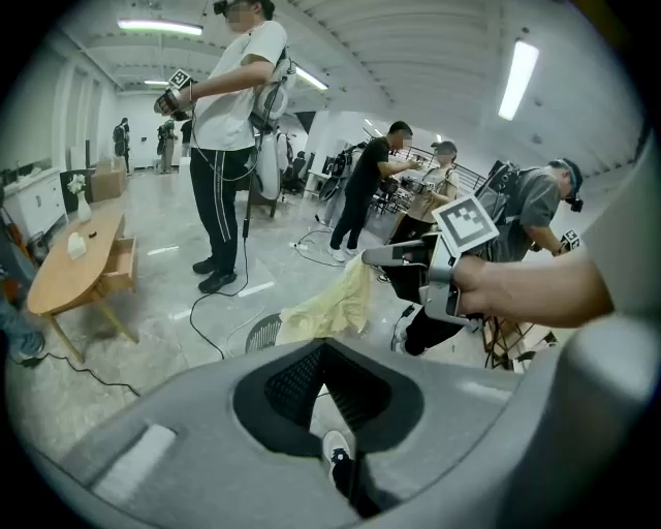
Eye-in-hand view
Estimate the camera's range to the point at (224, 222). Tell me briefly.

The point at (224, 222) appears at a camera distance of 0.797 meters.

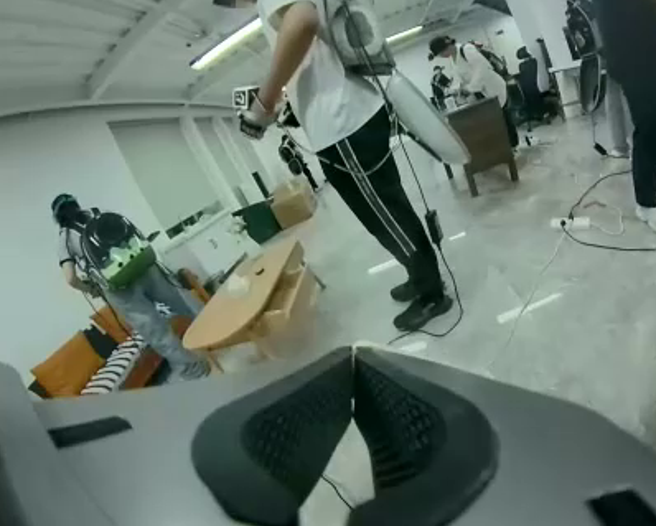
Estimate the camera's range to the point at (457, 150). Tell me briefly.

The point at (457, 150) appears at a camera distance of 0.700 meters.

